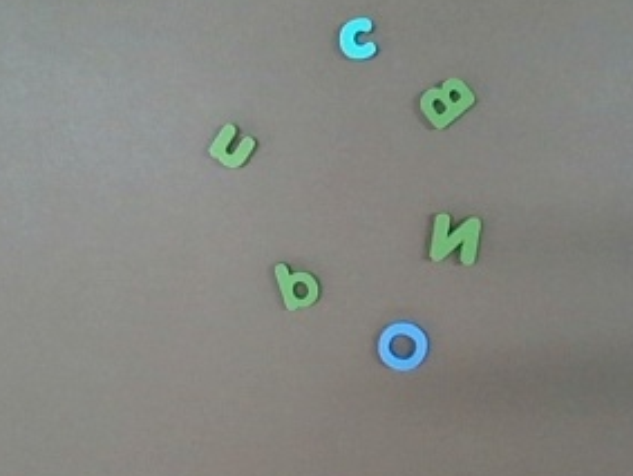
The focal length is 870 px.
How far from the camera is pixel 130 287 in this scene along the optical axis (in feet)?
1.929

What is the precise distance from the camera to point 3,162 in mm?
582

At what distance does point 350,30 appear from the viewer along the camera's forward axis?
0.568 meters

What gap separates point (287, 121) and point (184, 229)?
0.098 m

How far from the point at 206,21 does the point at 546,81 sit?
0.222m

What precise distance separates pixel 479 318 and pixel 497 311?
13mm

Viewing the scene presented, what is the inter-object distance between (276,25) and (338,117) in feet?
0.230

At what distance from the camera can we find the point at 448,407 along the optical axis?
593mm

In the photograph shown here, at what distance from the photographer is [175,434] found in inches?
23.48

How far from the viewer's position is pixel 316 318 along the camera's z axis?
23.18 inches

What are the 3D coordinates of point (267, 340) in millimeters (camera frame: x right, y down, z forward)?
(-34, 71, 590)

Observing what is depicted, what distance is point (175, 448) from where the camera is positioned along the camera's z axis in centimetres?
59.7

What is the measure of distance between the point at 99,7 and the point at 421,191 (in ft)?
0.782

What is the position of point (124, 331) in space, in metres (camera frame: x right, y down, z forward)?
(-0.132, 0.065, 0.590)

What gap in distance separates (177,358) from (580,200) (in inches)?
11.47

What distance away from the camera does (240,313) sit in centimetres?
58.9

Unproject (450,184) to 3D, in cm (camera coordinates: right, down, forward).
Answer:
(8.9, -3.4, 58.1)

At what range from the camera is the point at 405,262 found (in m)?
0.585
